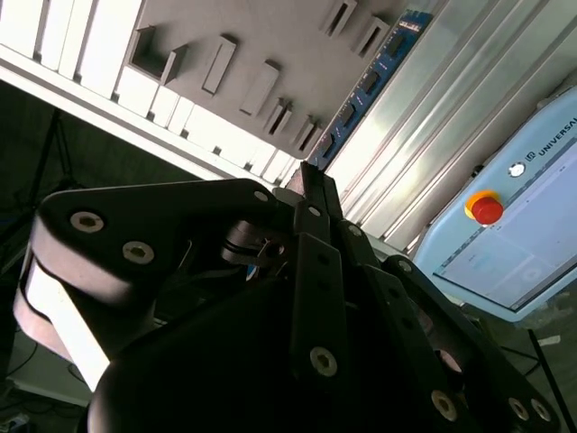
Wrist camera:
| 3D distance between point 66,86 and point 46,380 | 1970mm |
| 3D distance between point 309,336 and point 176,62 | 325mm |
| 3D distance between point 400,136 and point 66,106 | 362mm |
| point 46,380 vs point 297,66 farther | Point 46,380 |
